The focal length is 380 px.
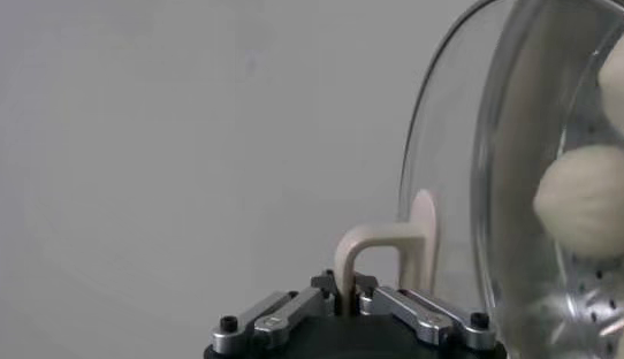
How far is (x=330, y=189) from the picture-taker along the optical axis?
0.52 metres

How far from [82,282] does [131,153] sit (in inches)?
8.44

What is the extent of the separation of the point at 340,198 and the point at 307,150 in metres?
0.08

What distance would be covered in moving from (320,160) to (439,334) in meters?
0.38

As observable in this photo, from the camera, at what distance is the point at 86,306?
0.58 m

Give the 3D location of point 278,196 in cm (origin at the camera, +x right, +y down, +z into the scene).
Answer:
(-4.7, 2.3, 52.8)

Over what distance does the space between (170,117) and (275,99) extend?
15.3 cm

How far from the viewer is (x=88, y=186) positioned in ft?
1.85

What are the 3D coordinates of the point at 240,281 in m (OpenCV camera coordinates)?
(-0.104, 0.147, 0.544)

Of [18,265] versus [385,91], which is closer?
[385,91]

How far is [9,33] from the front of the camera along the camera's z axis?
1.836ft

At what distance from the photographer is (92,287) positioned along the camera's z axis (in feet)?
1.88

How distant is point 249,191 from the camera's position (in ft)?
1.75

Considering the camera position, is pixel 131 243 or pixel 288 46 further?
pixel 131 243

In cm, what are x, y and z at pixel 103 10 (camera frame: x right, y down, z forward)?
(-29.1, -23.4, 53.7)

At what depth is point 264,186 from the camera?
0.53 metres

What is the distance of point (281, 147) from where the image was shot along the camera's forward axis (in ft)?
1.71

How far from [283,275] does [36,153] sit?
411 mm

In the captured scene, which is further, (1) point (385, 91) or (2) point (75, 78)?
(2) point (75, 78)

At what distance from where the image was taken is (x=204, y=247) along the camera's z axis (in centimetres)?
54.8

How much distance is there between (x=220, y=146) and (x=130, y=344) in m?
0.33
